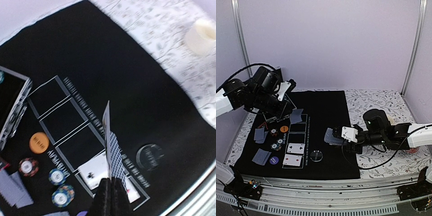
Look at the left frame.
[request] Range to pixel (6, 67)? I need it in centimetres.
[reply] 38.9 cm
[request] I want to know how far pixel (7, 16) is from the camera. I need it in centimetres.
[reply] 37.0 cm
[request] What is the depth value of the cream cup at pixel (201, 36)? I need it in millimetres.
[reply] 357 mm
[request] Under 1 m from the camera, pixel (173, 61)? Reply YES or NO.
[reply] YES
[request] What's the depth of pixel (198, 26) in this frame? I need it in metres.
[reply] 0.380 m
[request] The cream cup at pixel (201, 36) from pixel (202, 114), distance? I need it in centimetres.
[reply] 22.6 cm
